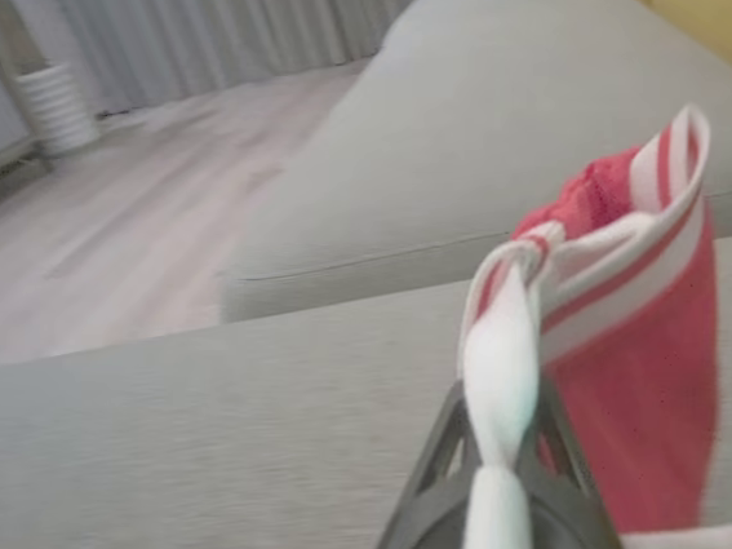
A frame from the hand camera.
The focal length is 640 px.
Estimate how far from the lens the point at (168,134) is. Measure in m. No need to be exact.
Approximately 3.07 m.
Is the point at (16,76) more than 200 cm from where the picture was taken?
Yes.
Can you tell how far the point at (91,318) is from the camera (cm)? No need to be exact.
Approximately 148 cm.
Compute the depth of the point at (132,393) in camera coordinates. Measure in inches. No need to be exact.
Approximately 13 in.
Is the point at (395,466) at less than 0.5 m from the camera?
Yes.
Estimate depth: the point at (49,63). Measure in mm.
Approximately 3367 mm.
